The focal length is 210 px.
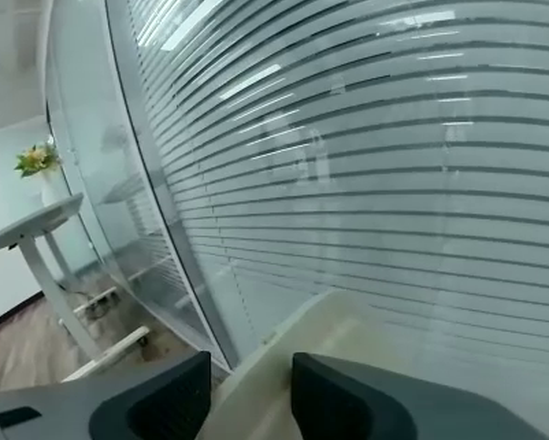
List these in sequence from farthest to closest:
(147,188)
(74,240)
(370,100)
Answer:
(74,240), (147,188), (370,100)

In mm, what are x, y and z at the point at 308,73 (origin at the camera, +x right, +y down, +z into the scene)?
(37, -152, 195)

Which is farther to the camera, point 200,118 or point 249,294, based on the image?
point 249,294

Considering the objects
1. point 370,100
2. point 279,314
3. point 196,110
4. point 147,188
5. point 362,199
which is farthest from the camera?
point 147,188

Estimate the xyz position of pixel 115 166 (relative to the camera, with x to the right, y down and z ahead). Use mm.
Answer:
(-505, -187, 560)

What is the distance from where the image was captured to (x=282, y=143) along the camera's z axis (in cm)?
24.3

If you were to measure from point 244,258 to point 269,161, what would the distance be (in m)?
0.186

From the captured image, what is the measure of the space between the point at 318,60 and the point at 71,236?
2171 mm

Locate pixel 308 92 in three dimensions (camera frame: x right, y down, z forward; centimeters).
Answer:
(3.7, -13.4, 20.4)

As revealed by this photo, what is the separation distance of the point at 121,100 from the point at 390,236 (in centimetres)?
62.5

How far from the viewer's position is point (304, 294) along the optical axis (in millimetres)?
314

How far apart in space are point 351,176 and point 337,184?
0.018 metres

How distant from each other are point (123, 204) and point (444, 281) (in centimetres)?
85.0

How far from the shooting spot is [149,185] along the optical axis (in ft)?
1.482

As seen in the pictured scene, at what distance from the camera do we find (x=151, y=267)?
0.691 meters

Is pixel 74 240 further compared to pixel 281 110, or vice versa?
pixel 74 240

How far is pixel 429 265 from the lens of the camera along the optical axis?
7.50 inches

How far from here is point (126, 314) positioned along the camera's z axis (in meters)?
0.945

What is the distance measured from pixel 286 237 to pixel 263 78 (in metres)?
0.206

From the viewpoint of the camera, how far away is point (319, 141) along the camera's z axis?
21.8 centimetres

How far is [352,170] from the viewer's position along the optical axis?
209mm

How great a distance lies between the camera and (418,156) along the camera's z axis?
0.168 m

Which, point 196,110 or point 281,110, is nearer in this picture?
point 281,110
